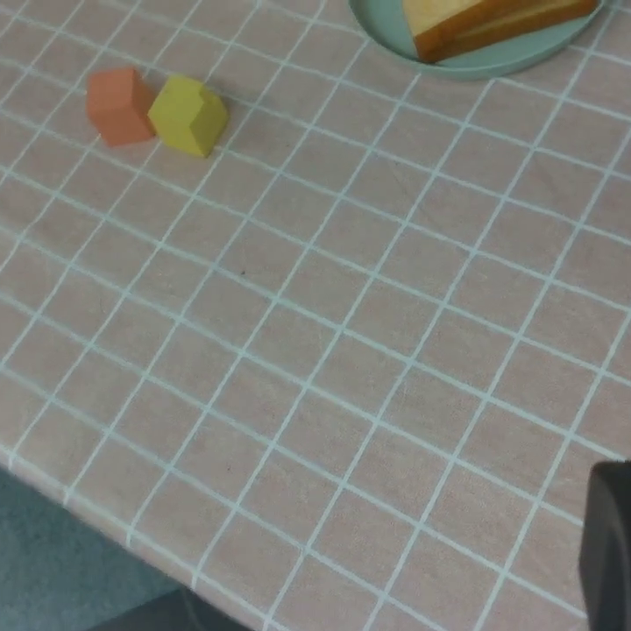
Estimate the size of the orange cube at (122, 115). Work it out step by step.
True span ≈ 5.0 cm
Edges: (115, 69), (127, 143)
Apparent span = √((127 − 115)² + (143 − 69)²) = 75 px
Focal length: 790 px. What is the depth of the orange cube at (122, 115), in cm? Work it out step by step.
Depth = focal length × true span ÷ apparent span = 790 × 5.0 ÷ 75 = 52.7 cm
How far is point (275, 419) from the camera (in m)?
0.464
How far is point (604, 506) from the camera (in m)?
0.099
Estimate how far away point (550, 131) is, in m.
0.500
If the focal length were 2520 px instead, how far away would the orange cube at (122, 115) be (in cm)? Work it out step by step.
Depth = focal length × true span ÷ apparent span = 2520 × 5.0 ÷ 75 = 168.0 cm
